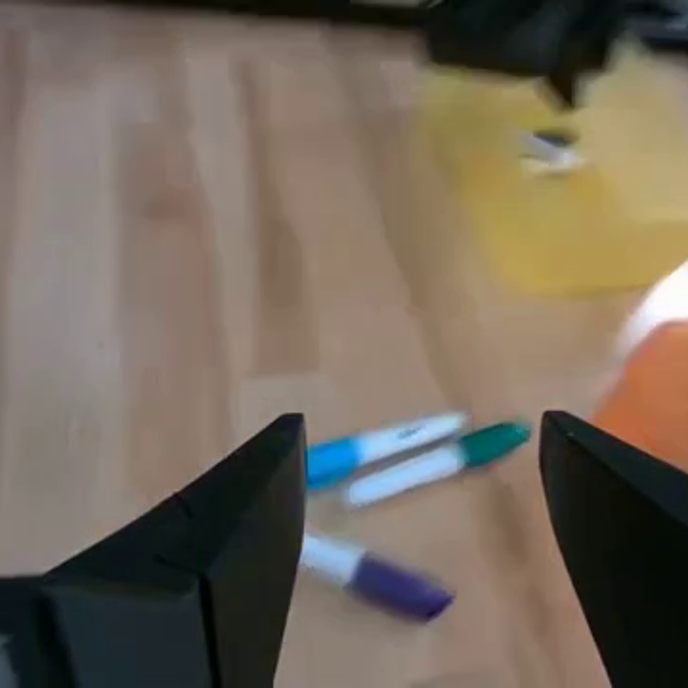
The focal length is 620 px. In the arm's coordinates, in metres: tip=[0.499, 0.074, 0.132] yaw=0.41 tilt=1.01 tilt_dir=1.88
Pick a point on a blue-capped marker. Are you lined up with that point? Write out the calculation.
Blue-capped marker: at (339, 455)
Where the gripper would land, going straight down: (338, 627)
Offset right in the image: about -0.004 m
Offset up in the image: about 0.059 m
Image right, in the arm's axes = (cos(yaw), sin(yaw)) = (cos(0.41), sin(0.41)) = (0.917, 0.399)
Image up, in the arm's axes = (-sin(yaw), cos(yaw)) = (-0.399, 0.917)
Move = offset right * image right + offset up * image up = -0.004 * (0.917, 0.399) + 0.059 * (-0.399, 0.917) = (-0.027, 0.053) m
Goal = tip + move = (0.499, 0.074) + (-0.027, 0.053) = (0.472, 0.127) m
Distance to move = sqrt((-0.027)^2 + 0.053^2) = 0.059 m
Lined up (within 0.02 m)? 0.059 >= 0.02, so no
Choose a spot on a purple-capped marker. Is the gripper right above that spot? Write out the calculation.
Purple-capped marker: at (390, 585)
Where the gripper would land, going straight down: (338, 627)
Offset right in the image: about 0.017 m
Offset up in the image: about 0.012 m
Image right, in the arm's axes = (cos(yaw), sin(yaw)) = (cos(0.41), sin(0.41)) = (0.917, 0.399)
Image up, in the arm's axes = (-sin(yaw), cos(yaw)) = (-0.399, 0.917)
Move = offset right * image right + offset up * image up = 0.017 * (0.917, 0.399) + 0.012 * (-0.399, 0.917) = (0.011, 0.018) m
Goal = tip + move = (0.499, 0.074) + (0.011, 0.018) = (0.510, 0.092) m
Distance to move = sqrt(0.011^2 + 0.018^2) = 0.021 m
Lined up (within 0.02 m)? 0.021 >= 0.02, so no
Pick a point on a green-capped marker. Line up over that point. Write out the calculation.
Green-capped marker: at (488, 442)
Where the gripper would land, going straight down: (338, 627)
Offset right in the image: about 0.061 m
Offset up in the image: about 0.074 m
Image right, in the arm's axes = (cos(yaw), sin(yaw)) = (cos(0.41), sin(0.41)) = (0.917, 0.399)
Image up, in the arm's axes = (-sin(yaw), cos(yaw)) = (-0.399, 0.917)
Move = offset right * image right + offset up * image up = 0.061 * (0.917, 0.399) + 0.074 * (-0.399, 0.917) = (0.026, 0.092) m
Goal = tip + move = (0.499, 0.074) + (0.026, 0.092) = (0.525, 0.166) m
Distance to move = sqrt(0.026^2 + 0.092^2) = 0.096 m
Lined up already (within 0.02 m)? 0.096 >= 0.02, so no
